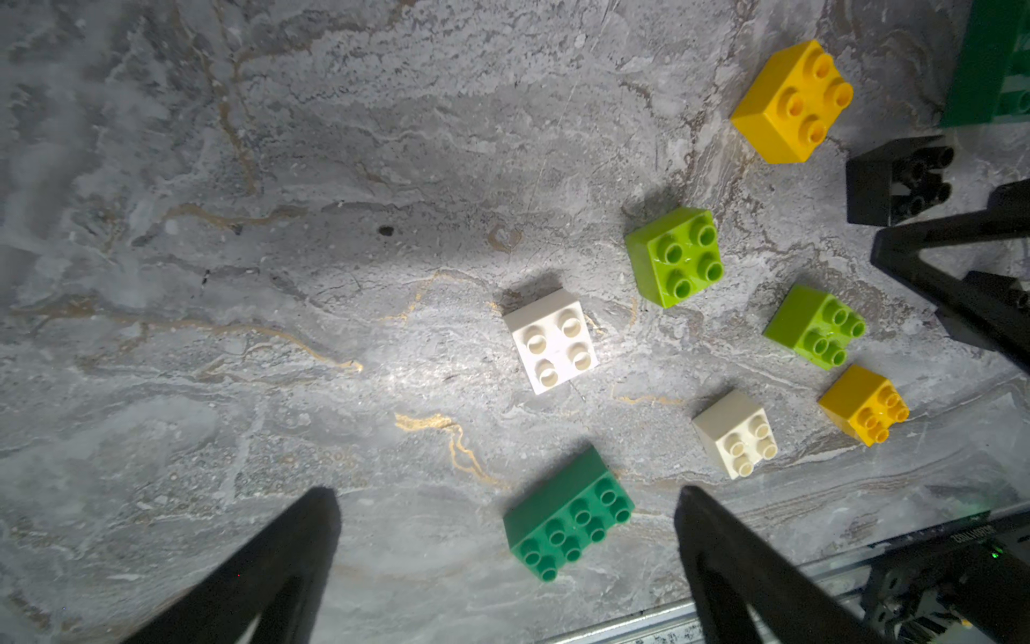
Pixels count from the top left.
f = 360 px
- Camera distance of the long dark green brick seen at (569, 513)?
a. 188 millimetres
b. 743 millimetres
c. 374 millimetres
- a
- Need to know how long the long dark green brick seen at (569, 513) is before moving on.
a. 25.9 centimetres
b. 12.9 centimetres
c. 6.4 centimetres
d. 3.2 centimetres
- c
